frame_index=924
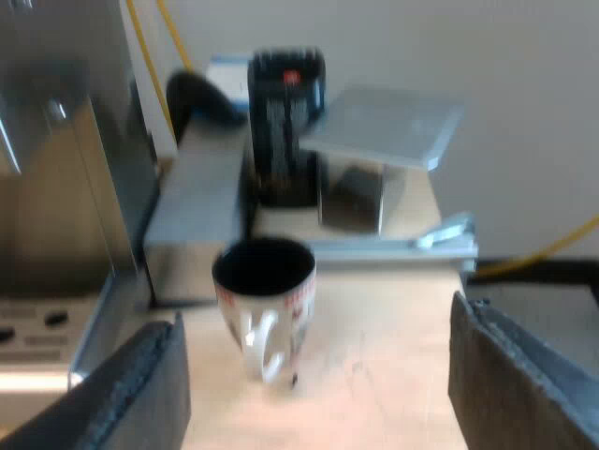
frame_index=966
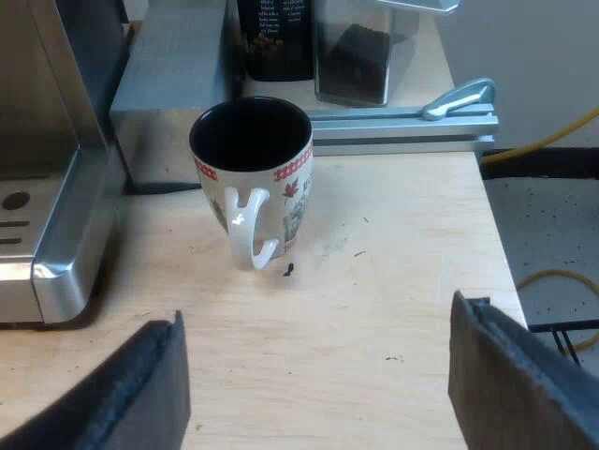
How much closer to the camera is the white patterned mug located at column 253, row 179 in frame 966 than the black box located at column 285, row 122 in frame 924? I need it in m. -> 0.247
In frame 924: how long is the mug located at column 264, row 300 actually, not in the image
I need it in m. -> 0.117
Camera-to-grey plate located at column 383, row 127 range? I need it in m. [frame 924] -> 0.587
